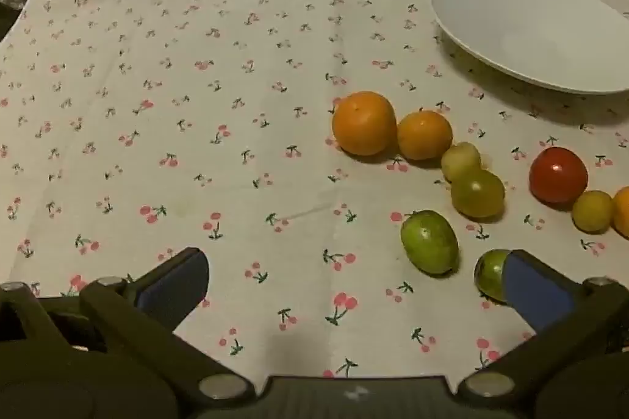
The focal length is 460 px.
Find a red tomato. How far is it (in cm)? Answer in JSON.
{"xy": [556, 177], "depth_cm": 25.8}
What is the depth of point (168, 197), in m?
0.27
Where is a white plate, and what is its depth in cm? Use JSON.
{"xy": [543, 32], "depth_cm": 42.1}
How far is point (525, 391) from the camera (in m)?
0.06
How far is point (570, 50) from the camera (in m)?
0.40
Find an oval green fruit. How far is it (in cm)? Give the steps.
Position in the image: (427, 238)
Opposite edges: (418, 211), (442, 275)
Size in the image = √((442 − 418)² + (275 − 211)²) = 68 px
Physical size ≈ 3.6 cm
Distance from the camera = focal length × physical size ÷ size in the image = 460 × 3.6 ÷ 68 = 24.4 cm
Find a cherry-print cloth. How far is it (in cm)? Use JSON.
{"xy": [133, 128], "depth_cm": 30.7}
